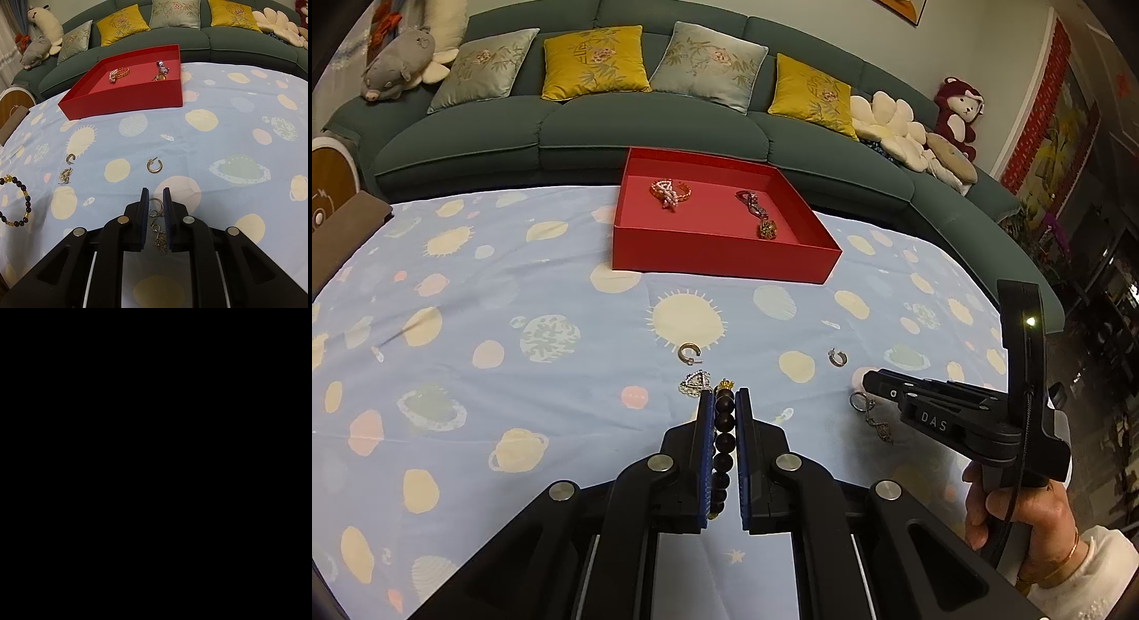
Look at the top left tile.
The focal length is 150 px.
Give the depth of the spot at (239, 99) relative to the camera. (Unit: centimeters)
Approximately 20.5 centimeters.
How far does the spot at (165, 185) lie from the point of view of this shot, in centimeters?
Approximately 15.1 centimeters.
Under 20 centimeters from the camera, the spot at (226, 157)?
Yes.
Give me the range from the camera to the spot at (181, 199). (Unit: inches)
Approximately 5.5 inches.
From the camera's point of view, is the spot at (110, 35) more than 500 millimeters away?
Yes.
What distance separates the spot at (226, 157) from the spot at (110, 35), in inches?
Approximately 50.2 inches.
